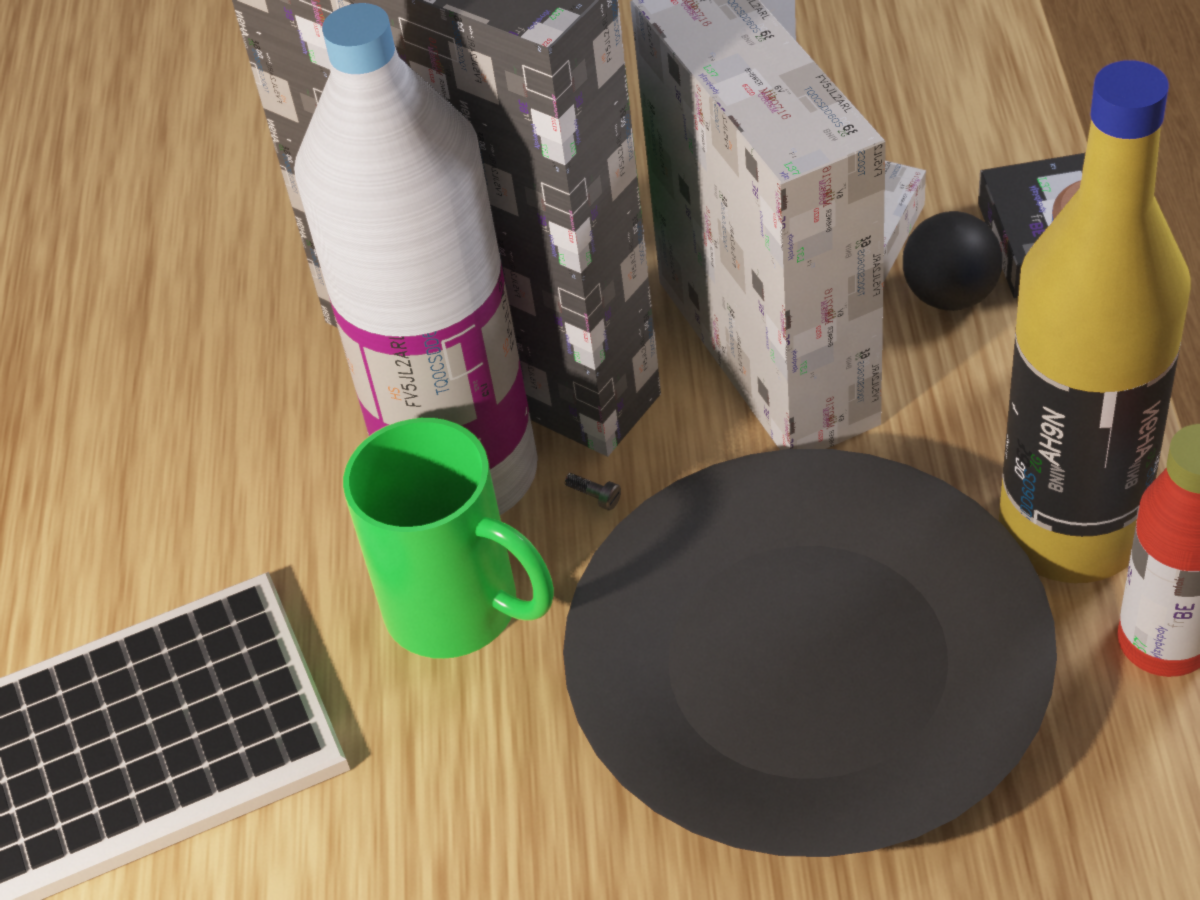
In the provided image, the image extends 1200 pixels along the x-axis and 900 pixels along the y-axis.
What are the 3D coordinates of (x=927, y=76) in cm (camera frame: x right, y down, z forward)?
(21.1, -24.1, 131.1)

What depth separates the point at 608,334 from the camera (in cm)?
107.3

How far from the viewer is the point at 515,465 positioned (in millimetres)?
1099

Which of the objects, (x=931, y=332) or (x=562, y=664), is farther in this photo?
(x=931, y=332)

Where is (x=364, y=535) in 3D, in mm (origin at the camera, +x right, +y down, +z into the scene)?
(-115, 42, 995)

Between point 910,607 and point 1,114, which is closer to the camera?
point 910,607

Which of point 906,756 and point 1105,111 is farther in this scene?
point 906,756

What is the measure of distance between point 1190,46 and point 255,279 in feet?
4.920

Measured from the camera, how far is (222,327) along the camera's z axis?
122.7 centimetres

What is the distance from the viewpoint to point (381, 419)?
1.055 m

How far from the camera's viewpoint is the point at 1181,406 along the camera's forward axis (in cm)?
204.5

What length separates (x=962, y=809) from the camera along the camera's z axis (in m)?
0.949

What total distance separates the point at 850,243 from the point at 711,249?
107 millimetres

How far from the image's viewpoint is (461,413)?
1043mm

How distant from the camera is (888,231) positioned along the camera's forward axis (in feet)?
3.883

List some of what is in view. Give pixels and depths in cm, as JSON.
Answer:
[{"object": "plate", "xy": [810, 652], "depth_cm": 103.3}]

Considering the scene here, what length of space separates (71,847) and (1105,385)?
0.539m

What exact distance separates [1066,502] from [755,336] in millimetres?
189
